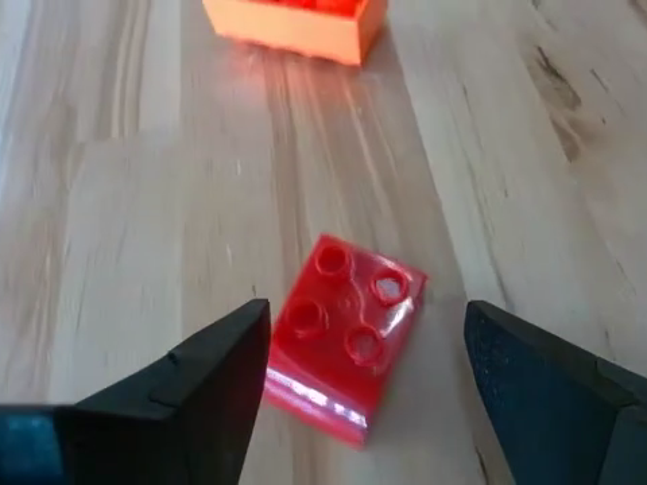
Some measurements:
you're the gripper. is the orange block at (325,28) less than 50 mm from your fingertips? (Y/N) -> N
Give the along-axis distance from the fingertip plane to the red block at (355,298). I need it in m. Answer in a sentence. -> The axial distance from the jaws to the red block at (355,298) is 0.006 m.
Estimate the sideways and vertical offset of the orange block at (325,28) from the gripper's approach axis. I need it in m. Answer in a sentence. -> The alignment correction needed for the orange block at (325,28) in the gripper frame is 0.014 m to the left and 0.076 m up.
